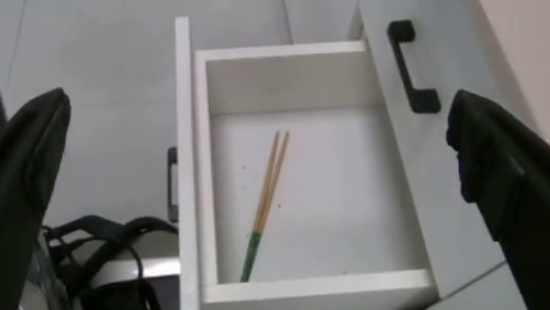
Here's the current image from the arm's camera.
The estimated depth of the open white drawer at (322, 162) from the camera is 0.710 m.
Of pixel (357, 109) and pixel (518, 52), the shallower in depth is pixel (518, 52).
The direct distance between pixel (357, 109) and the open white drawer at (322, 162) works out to 0.103 m.
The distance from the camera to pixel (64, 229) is 0.803 m.
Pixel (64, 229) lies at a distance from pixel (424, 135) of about 0.609 m.
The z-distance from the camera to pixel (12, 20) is 1.252 m.
